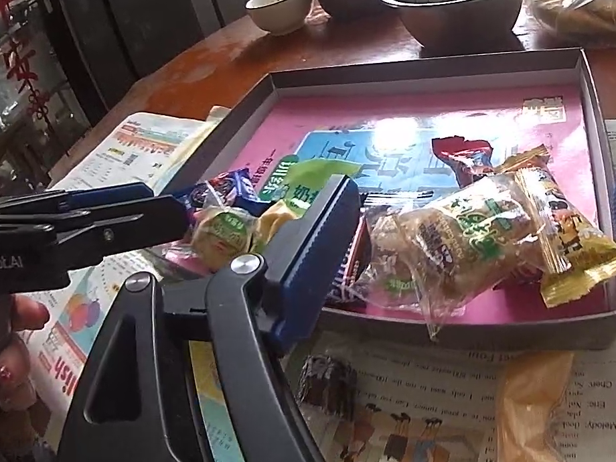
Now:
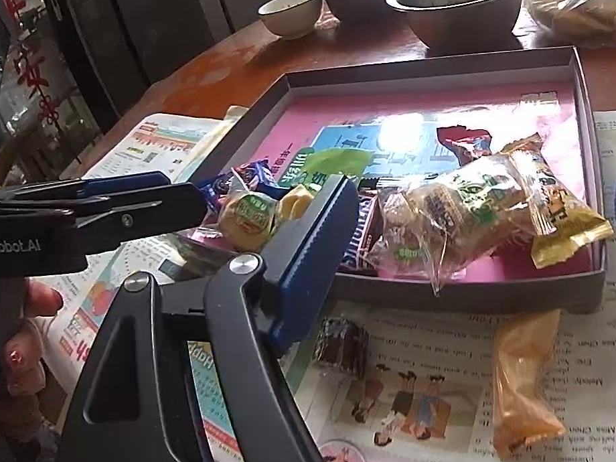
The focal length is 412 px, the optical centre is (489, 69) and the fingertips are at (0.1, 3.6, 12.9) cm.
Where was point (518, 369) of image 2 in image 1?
[526, 419]
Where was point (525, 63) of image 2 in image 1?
[527, 66]
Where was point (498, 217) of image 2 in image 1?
[504, 252]
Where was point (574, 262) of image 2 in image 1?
[589, 301]
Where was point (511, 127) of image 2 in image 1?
[514, 137]
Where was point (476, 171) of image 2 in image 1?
[478, 194]
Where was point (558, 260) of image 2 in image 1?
[572, 298]
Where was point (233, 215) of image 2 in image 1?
[207, 234]
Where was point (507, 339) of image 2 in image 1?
[513, 385]
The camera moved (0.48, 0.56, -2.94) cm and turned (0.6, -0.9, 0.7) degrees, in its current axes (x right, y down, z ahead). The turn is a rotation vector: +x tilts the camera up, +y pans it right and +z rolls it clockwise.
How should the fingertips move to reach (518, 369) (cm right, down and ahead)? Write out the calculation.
Same point in image 1: (526, 419)
Lens distortion: too large to triangulate
Depth: about 14.2 cm
Right of the camera: about 1.2 cm
Down from the camera: about 12.9 cm
Offset = (right, down, depth) - fingertips = (1.2, 12.9, 14.2) - (0.1, 3.6, 12.9) = (1.1, 9.3, 1.3) cm
Between the fingers? no
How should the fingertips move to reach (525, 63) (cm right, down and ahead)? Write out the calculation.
Same point in image 1: (527, 66)
Lens distortion: small
With the camera's turn undone = (527, 66) rotated by (-0.6, 0.9, -0.7) degrees = (534, 70)
Disparity in x = 534 - 525 = 9 px, too small to triangulate
Depth: about 36.6 cm
Right of the camera = (x - centre x) * depth / focal length = (525 - 489) * 36.6 / 412 = 3.2 cm
Down from the camera = (y - centre y) * depth / focal length = (63 - 69) * 36.6 / 412 = -0.5 cm
Offset = (right, down, depth) - fingertips = (3.2, -0.5, 36.6) - (0.1, 3.6, 12.9) = (3.1, -4.1, 23.7) cm
Between the fingers? no
